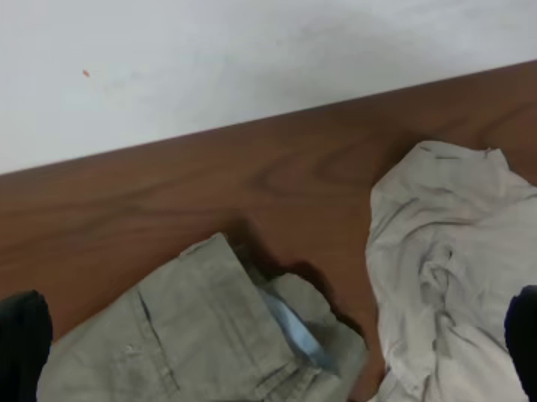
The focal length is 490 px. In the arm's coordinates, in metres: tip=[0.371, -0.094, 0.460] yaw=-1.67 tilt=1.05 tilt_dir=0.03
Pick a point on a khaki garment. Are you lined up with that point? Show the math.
Khaki garment: pixel (183, 350)
Spot straight below the gripper: below the image
Gap right in the image ≈ -0.172 m
Gap up in the image ≈ 0.063 m
Image right, in the arm's axes = (cos(yaw), sin(yaw)) = (cos(-1.67), sin(-1.67)) = (-0.099, -0.995)
Image up, in the arm's axes = (-sin(yaw), cos(yaw)) = (0.995, -0.099)
Move = gap right · image right + gap up · image up = -0.172 · (-0.099, -0.995) + 0.063 · (0.995, -0.099) = (0.080, 0.165) m
Goal = tip + move = (0.371, -0.094) + (0.080, 0.165) = (0.451, 0.071) m
Length of the move = √(0.080² + 0.165²) = 0.183 m
Lined up (within 0.02 m)? 0.183 ≥ 0.02, so no
